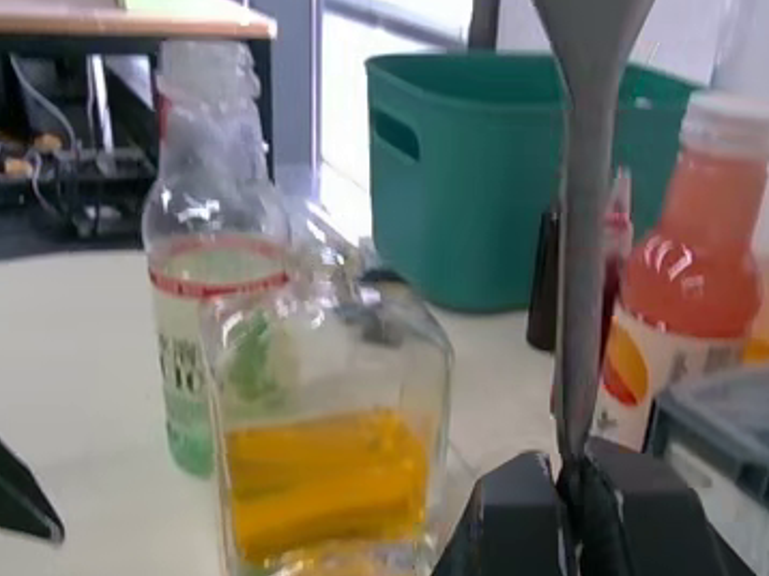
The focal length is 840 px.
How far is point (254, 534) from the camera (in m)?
0.329
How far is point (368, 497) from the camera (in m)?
0.338
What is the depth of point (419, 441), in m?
0.334
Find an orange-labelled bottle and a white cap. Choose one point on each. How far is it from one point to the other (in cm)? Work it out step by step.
Orange-labelled bottle: at (688, 289), depth ≈ 35.7 cm
White cap: at (742, 127), depth ≈ 33.4 cm
Gap across the image ≈ 6.3 cm
Depth gap = 35.7 - 33.4 = 2.3 cm
Straight-line distance = √(gap across the image² + depth gap²) = √(6.3² + 2.3²) = 6.7 cm
